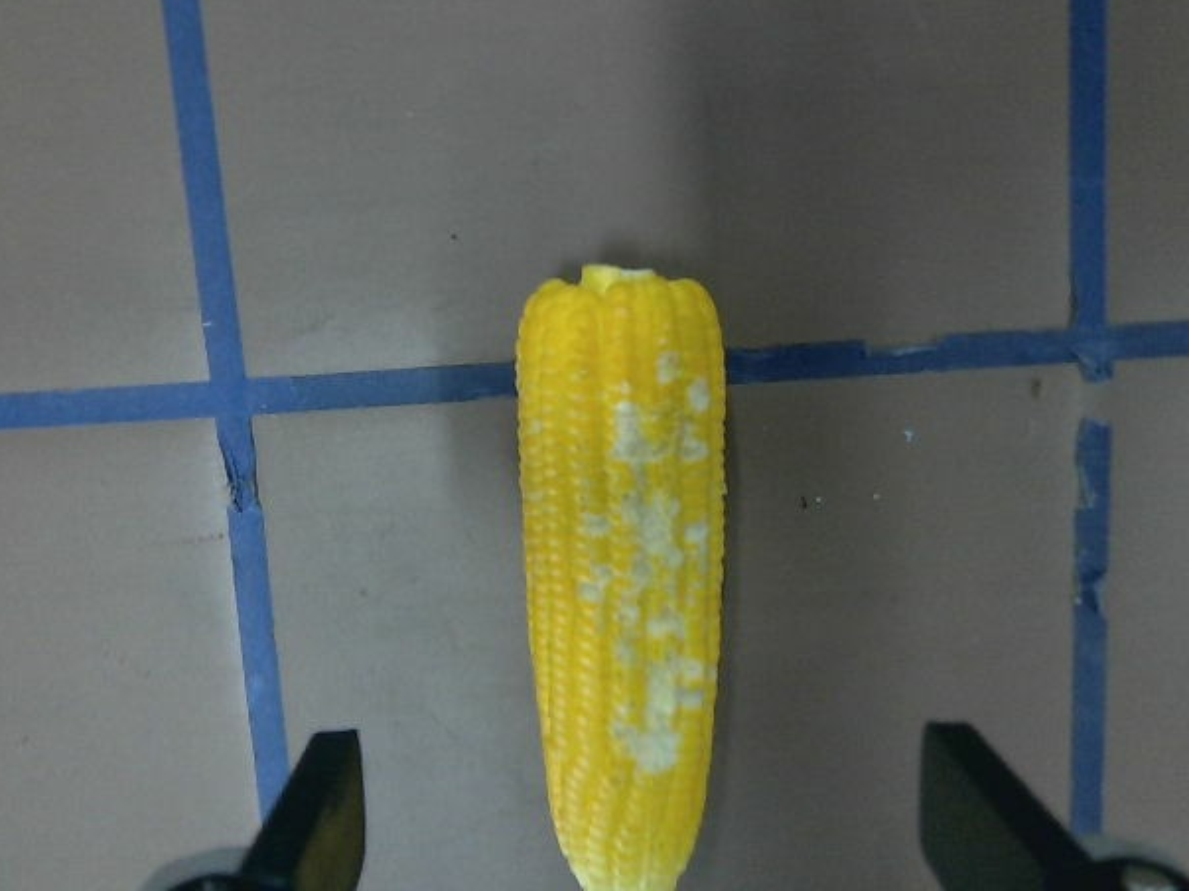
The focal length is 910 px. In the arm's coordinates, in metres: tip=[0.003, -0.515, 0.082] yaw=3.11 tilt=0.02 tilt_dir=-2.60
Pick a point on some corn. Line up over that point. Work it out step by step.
Corn: pixel (622, 353)
Spot straight below the gripper: (615, 643)
Error right in the image: about 0.003 m
Error up in the image: about 0.067 m
Image right, in the arm's axes = (cos(yaw), sin(yaw)) = (cos(3.11), sin(3.11)) = (-1.000, 0.032)
Image up, in the arm's axes = (-sin(yaw), cos(yaw)) = (-0.032, -1.000)
Move = error right * image right + error up * image up = 0.003 * (-1.000, 0.032) + 0.067 * (-0.032, -1.000) = (-0.005, -0.067) m
Target = tip + move = (0.003, -0.515) + (-0.005, -0.067) = (-0.002, -0.582) m
Distance to move = sqrt((-0.005)^2 + (-0.067)^2) = 0.067 m
Lined up before moving (within 0.02 m)? 0.067 >= 0.02, so no
